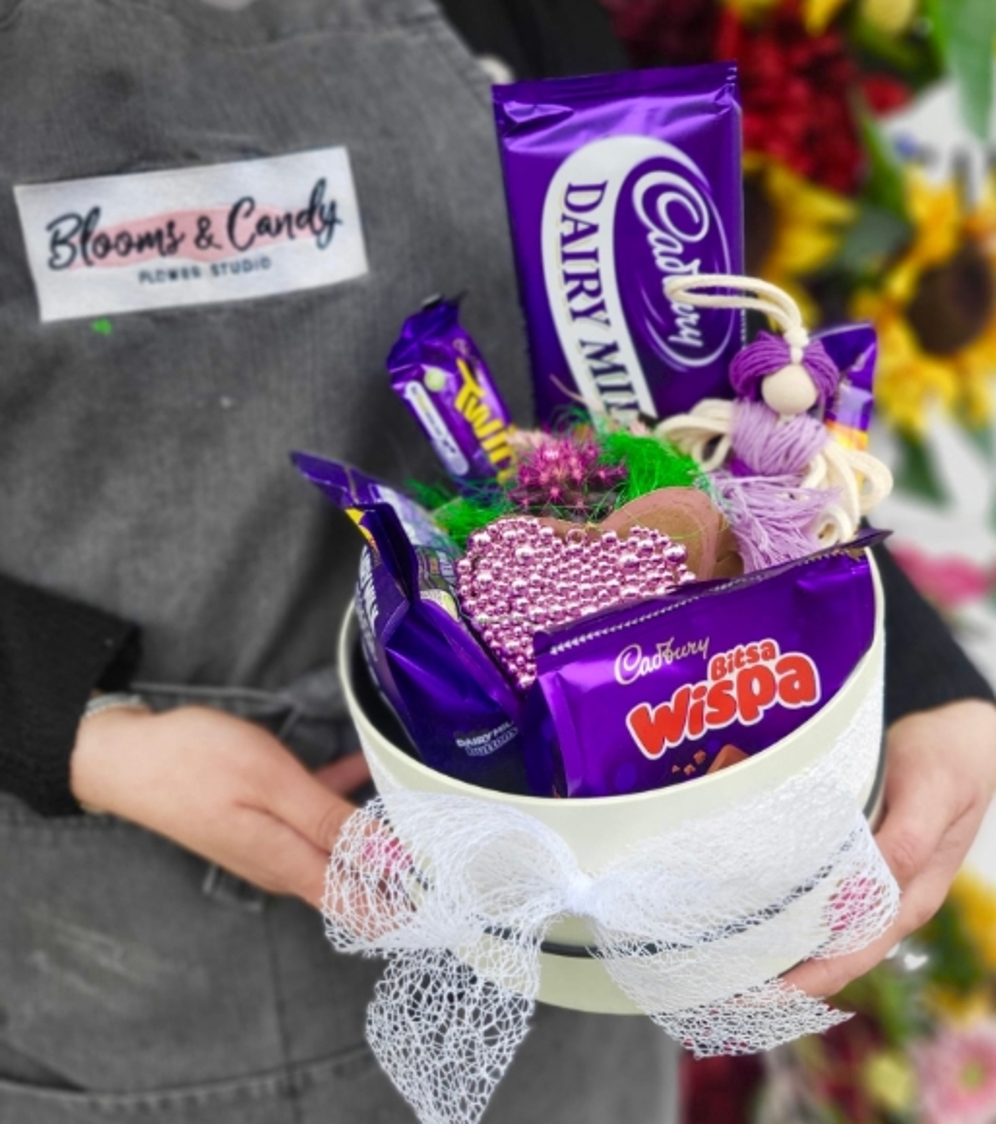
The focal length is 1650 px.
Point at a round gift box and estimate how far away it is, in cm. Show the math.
Location: (622, 812)
Edge pixels: (374, 774), (878, 789)
Span in pixels = sqrt((878 - 374)^2 + (789 - 774)^2) = 504 px
Physical span: about 16.7 cm
Distance from the camera = focal length * physical span / span in pixels = 1650 * 16.7 / 504 = 54.7 cm
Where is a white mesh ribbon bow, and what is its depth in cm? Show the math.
Location: (634, 913)
Edge pixels: (340, 948), (890, 874)
Span in pixels = sqrt((890 - 340)^2 + (948 - 874)^2) = 555 px
Physical span: about 18.7 cm
Distance from the camera = focal length * physical span / span in pixels = 1650 * 18.7 / 555 = 55.6 cm
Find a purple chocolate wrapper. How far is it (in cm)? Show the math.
Location: (622, 233)
Edge pixels: (622, 74), (626, 419)
Span in pixels = sqrt((626 - 622)^2 + (419 - 74)^2) = 345 px
Physical span: about 13.0 cm
Distance from the camera = focal length * physical span / span in pixels = 1650 * 13.0 / 345 = 62.2 cm
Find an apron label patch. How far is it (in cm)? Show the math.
Location: (192, 233)
Edge pixels: (30, 252), (359, 218)
Span in pixels = sqrt((359 - 30)^2 + (252 - 218)^2) = 331 px
Physical span: about 14.0 cm
Distance from the camera = focal length * physical span / span in pixels = 1650 * 14.0 / 331 = 69.8 cm
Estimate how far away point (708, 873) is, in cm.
53.5
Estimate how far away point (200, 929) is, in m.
0.735
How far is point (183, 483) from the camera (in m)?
0.719
